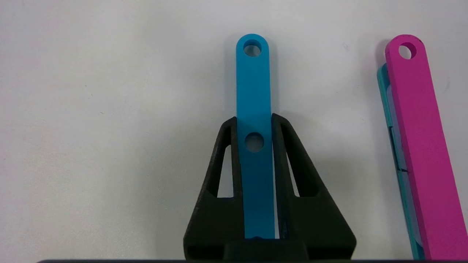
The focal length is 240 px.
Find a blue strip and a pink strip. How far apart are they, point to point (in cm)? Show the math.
Blue strip: pixel (252, 66), depth ≈ 12.7 cm
Pink strip: pixel (439, 214), depth ≈ 11.3 cm
Difference across the image ≈ 11.6 cm
Depth difference = 12.7 - 11.3 = 1.4 cm
Distance = sqrt(difference across the image^2 + depth difference^2) = sqrt(11.6^2 + 1.4^2) = 11.7 cm
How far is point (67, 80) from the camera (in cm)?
13.4
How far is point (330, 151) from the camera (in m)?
0.131
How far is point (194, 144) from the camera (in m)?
0.130
